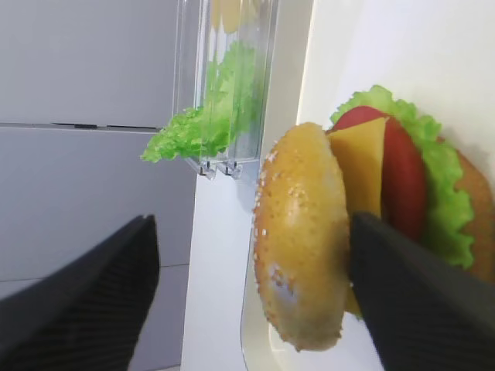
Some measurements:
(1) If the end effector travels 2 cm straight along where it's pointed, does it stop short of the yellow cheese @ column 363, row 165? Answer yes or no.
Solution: yes
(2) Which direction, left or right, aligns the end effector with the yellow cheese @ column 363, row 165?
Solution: right
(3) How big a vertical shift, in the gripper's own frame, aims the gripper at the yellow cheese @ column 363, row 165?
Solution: up 1.2 cm
